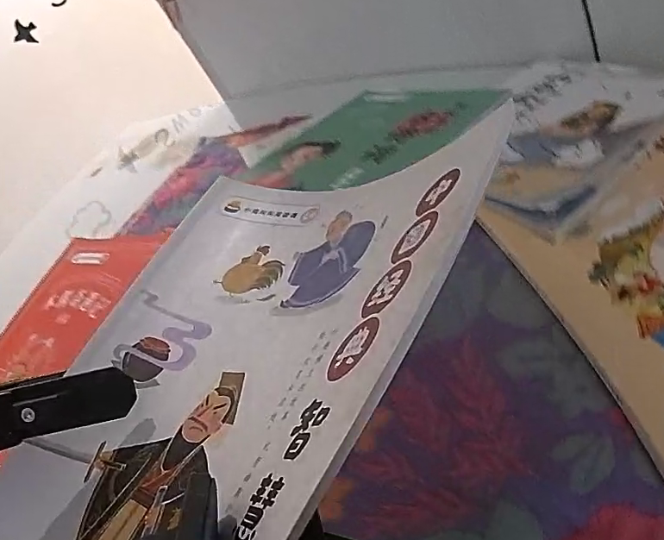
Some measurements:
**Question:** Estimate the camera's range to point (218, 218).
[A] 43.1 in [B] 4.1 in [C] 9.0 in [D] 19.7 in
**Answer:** C

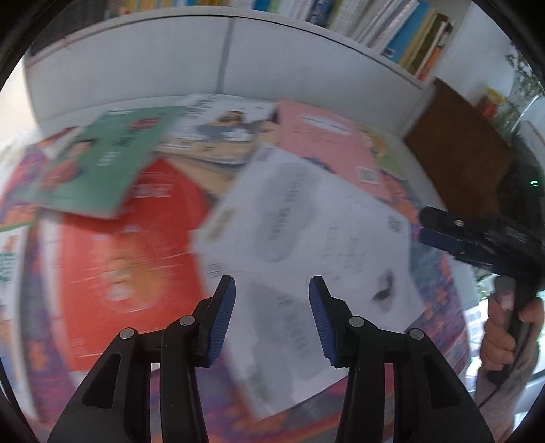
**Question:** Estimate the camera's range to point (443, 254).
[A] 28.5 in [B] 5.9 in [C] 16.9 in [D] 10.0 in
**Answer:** D

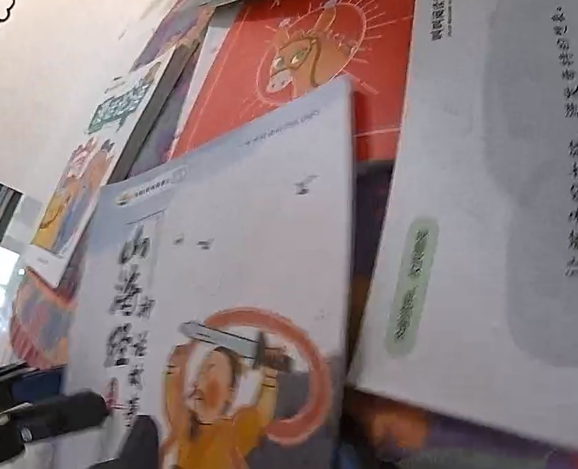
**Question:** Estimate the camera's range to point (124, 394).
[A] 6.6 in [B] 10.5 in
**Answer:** A

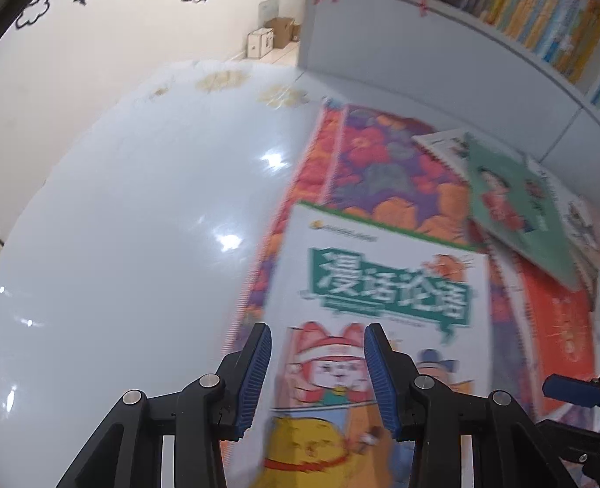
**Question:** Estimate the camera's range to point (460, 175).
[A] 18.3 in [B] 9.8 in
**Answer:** B

